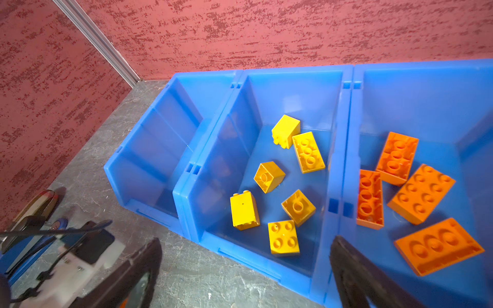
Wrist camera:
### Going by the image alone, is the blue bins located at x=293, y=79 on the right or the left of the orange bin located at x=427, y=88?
Left

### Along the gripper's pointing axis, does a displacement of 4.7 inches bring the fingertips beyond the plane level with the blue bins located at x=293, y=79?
No

